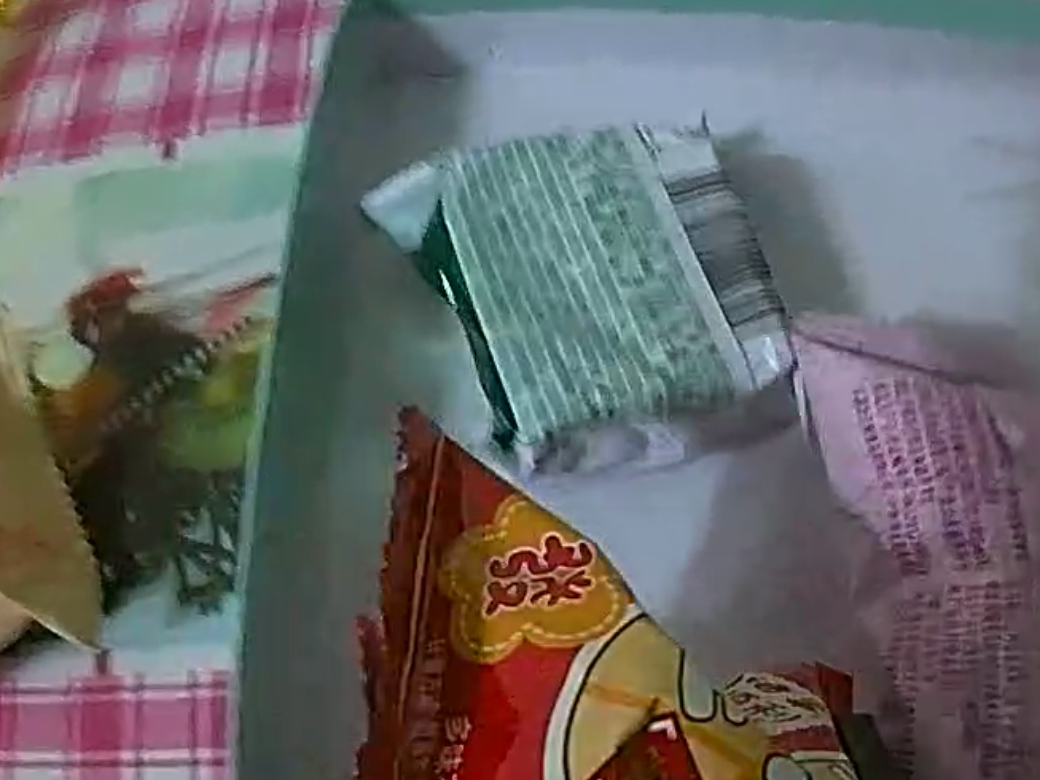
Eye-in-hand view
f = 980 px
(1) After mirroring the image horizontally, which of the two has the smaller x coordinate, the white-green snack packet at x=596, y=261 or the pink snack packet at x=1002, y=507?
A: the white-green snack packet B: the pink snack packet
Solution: B
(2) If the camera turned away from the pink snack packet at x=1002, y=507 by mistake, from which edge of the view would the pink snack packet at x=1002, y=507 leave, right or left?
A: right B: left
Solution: A
